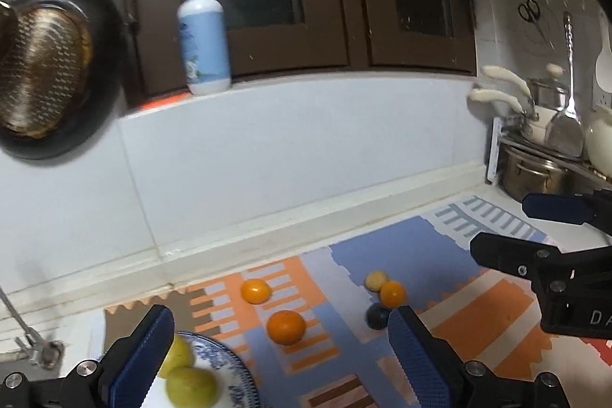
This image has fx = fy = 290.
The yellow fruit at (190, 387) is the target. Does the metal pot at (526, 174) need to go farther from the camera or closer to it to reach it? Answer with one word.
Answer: closer
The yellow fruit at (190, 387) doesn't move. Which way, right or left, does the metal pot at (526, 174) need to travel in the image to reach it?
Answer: left
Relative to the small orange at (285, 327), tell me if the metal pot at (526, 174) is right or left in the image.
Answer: right
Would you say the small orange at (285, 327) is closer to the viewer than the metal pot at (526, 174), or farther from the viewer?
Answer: closer
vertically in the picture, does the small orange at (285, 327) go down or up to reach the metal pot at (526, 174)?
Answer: up
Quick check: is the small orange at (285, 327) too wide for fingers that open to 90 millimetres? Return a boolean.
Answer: False
